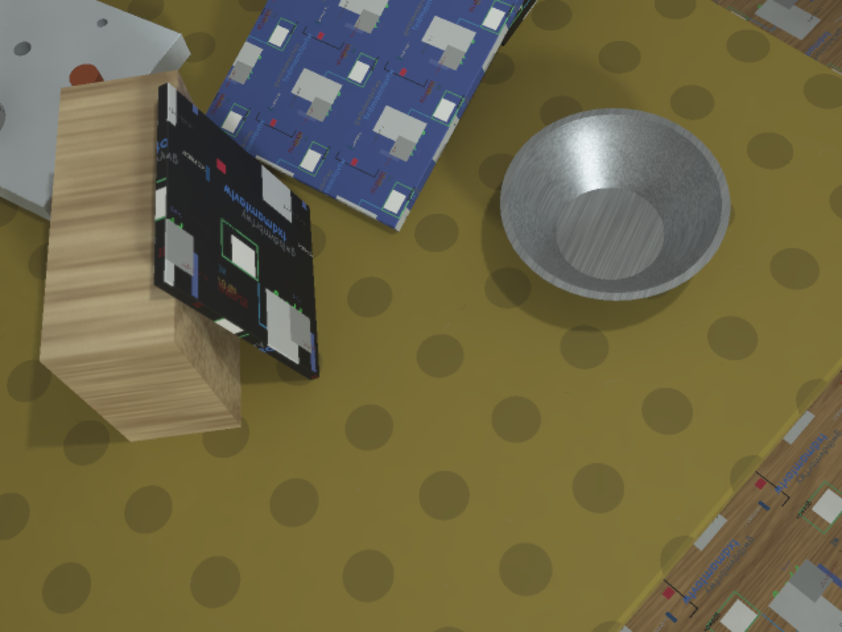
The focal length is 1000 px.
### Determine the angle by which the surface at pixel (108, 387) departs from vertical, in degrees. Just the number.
0

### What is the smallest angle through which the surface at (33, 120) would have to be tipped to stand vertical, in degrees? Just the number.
90

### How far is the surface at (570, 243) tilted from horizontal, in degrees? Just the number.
0

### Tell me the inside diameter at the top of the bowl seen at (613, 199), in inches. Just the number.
3.7

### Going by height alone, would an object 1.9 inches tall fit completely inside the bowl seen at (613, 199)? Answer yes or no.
no

